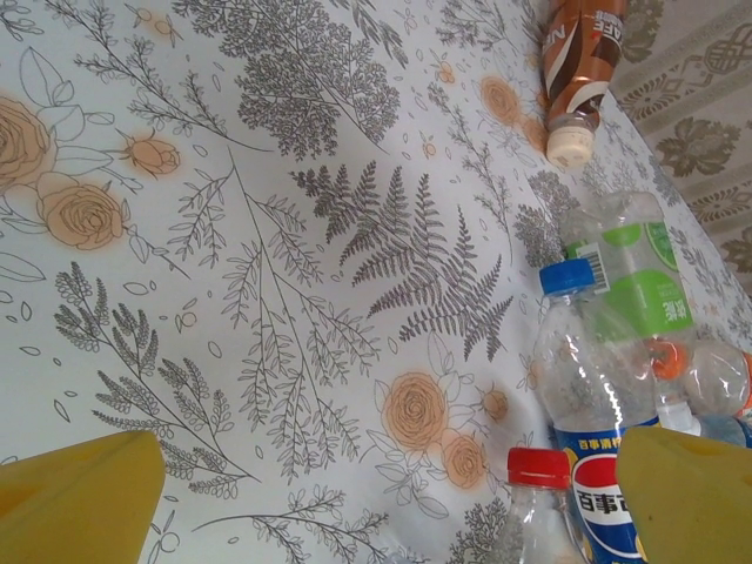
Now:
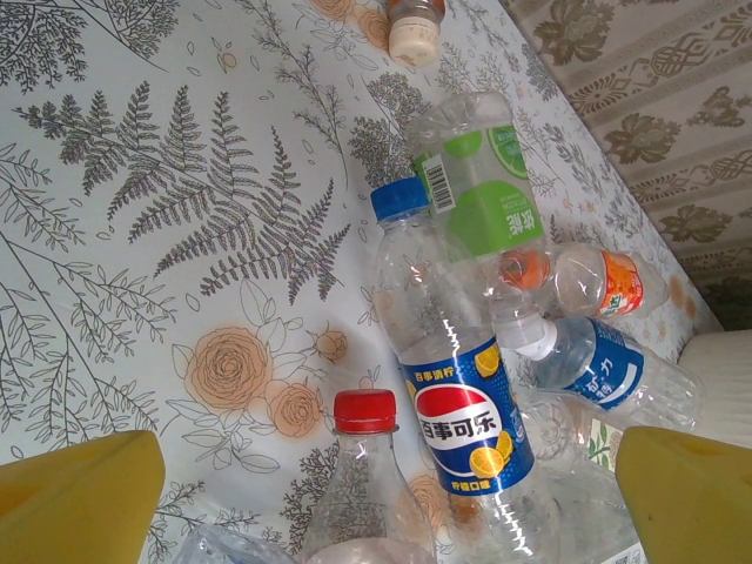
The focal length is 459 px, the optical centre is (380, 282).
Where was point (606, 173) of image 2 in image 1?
[727, 279]
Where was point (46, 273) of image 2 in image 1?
[295, 302]
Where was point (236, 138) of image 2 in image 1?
[432, 211]
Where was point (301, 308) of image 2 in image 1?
[473, 365]
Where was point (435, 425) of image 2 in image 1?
[597, 497]
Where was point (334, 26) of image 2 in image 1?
[505, 129]
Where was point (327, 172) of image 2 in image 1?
[497, 248]
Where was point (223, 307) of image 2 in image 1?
[414, 353]
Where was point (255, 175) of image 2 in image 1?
[444, 243]
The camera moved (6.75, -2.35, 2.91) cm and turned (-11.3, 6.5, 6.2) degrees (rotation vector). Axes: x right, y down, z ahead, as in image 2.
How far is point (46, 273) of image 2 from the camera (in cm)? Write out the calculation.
In image 1: (295, 302)
Lens distortion: small
Without the rotation = (295, 302) rotated by (11.3, -6.5, -6.2) degrees = (236, 223)
Shift in x = 236 - 46 = 190 px
Pixels from centre = 236 - 380 = -144 px
Depth = (focal length * move right - pixels from centre * move ahead) / shift = (459 * 6.75 - (-144) * 2.91) / 190 = (3098.25 - (-419.04)) / 190 = 3517.29 / 190 = 18.5 cm
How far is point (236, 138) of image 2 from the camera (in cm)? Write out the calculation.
In image 1: (432, 211)
Lens distortion: small
Without the rotation = (432, 211) rotated by (11.3, -6.5, -6.2) degrees = (368, 112)
Shift in x = 368 - 236 = 132 px
Pixels from centre = 368 - 380 = -12 px
Depth = (focal length * move right - pixels from centre * move ahead) / shift = (459 * 6.75 - (-12) * 2.91) / 132 = (3098.25 - (-34.92)) / 132 = 3133.17 / 132 = 23.7 cm
